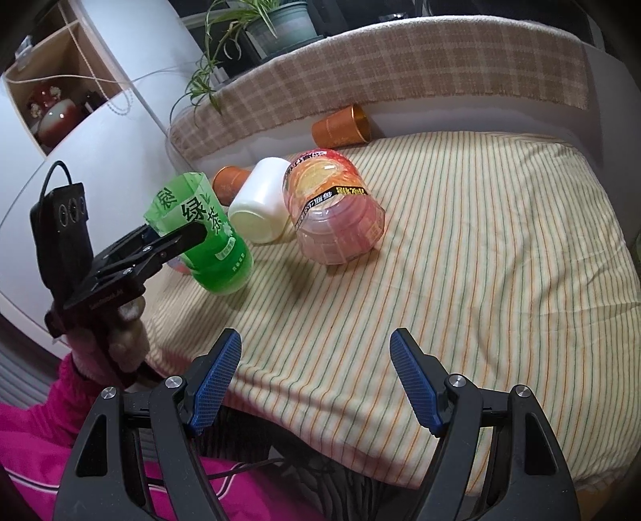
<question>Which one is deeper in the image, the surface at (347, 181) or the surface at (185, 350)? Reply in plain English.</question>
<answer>Of the surface at (185, 350) and the surface at (347, 181), the more distant from the viewpoint is the surface at (185, 350).</answer>
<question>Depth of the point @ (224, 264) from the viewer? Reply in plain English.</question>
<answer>Looking through the camera, the point @ (224, 264) is about 20.4 cm away.</answer>
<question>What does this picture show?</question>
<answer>A person in bright pink holds a black gripper device near a green container, a white bottle, a labelled clear container and small brown pots on a cloth-covered surface, with another gripper's blue-padded jaws in the foreground.</answer>
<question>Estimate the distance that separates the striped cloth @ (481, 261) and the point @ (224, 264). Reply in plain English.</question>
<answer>From the striped cloth @ (481, 261) to the point @ (224, 264) it is 22.0 cm.</answer>
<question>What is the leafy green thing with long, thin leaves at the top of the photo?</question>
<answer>A potted plant</answer>
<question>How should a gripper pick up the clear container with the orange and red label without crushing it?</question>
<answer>Close the jaws gently around its sides and stop squeezing once it is held firmly.</answer>
